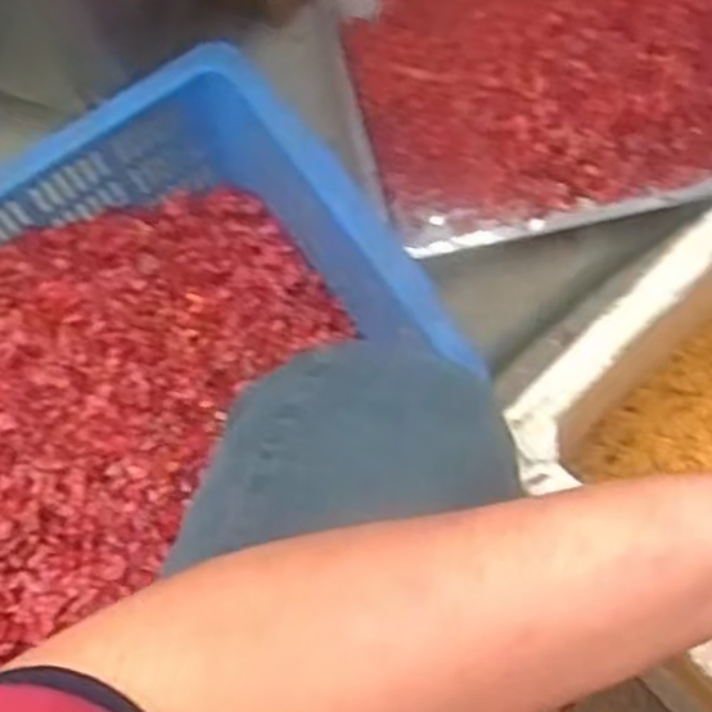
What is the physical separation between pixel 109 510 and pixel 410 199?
17.15 inches

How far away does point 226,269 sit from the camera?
90.5 centimetres

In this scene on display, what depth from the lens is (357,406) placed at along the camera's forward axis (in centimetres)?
40.2

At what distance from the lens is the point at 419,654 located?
0.912 ft

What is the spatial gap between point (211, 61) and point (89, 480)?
14.37 inches

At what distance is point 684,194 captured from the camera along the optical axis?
924 mm

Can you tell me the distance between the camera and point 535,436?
640 mm

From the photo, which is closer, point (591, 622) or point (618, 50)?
point (591, 622)

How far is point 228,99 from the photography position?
2.926 feet

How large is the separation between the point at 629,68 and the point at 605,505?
2.535ft

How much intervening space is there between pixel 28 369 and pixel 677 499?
0.647 metres

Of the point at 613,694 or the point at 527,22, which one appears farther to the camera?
the point at 527,22

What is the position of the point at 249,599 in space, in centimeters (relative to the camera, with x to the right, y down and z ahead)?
(-3.1, 7.2, 28.0)

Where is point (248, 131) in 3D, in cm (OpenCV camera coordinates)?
(-9.3, -19.7, 89.2)

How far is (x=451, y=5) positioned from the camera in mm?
1056

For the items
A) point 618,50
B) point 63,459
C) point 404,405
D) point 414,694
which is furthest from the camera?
point 618,50

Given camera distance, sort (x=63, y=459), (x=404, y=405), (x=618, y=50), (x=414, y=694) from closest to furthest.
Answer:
1. (x=414, y=694)
2. (x=404, y=405)
3. (x=63, y=459)
4. (x=618, y=50)

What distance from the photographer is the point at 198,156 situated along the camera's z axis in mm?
928

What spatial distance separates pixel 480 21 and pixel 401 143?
151 millimetres

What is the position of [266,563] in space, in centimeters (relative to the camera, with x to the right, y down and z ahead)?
(-2.7, 6.4, 29.3)

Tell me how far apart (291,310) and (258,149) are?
0.146 meters

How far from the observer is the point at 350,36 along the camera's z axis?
1.083 meters
